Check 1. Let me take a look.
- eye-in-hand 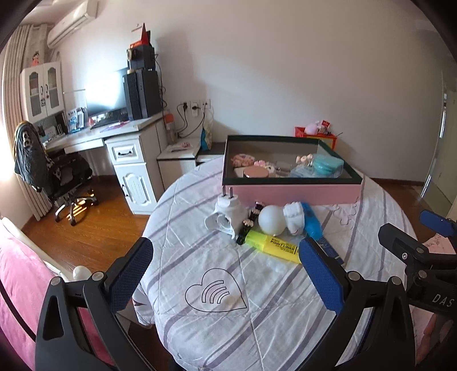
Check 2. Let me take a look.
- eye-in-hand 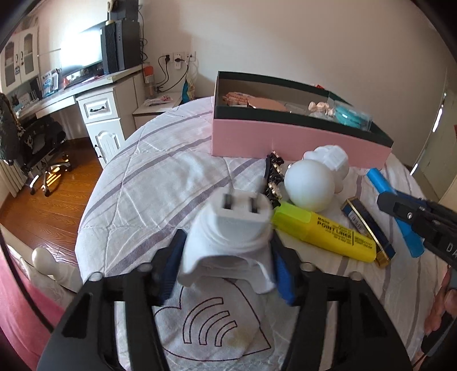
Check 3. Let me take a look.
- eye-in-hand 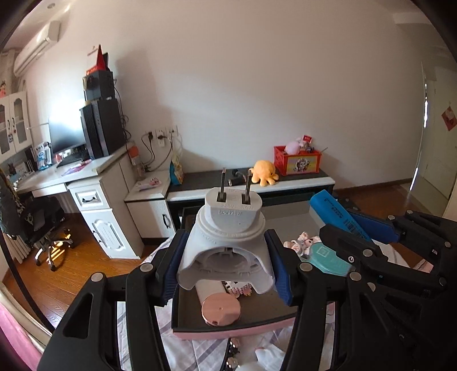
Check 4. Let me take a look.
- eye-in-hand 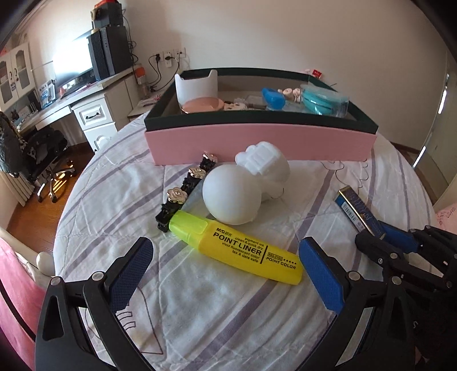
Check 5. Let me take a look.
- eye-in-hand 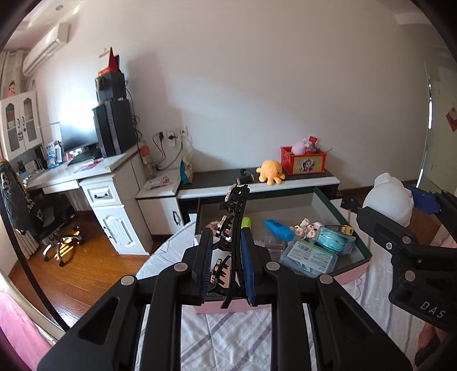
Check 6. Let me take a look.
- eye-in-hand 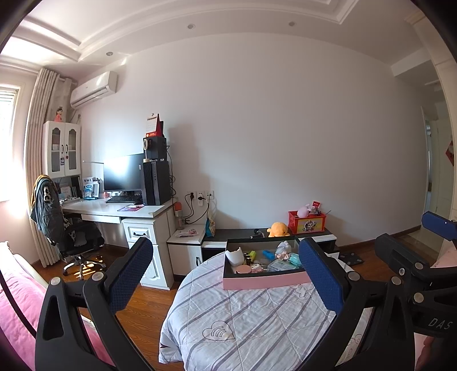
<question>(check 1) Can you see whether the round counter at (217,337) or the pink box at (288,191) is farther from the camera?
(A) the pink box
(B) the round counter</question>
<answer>(A)</answer>
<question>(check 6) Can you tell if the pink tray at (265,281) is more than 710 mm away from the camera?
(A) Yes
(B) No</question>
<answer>(B)</answer>
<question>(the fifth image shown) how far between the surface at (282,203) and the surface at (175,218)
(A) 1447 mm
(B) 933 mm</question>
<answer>(B)</answer>
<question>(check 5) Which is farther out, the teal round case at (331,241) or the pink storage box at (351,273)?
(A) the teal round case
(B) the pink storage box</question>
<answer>(A)</answer>
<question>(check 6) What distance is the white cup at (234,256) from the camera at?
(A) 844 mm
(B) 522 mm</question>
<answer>(B)</answer>
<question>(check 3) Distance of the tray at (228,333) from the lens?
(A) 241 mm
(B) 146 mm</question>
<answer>(B)</answer>
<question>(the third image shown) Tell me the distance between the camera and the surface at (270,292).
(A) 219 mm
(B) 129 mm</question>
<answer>(A)</answer>
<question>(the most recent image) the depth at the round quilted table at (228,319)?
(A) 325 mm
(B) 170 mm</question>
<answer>(A)</answer>
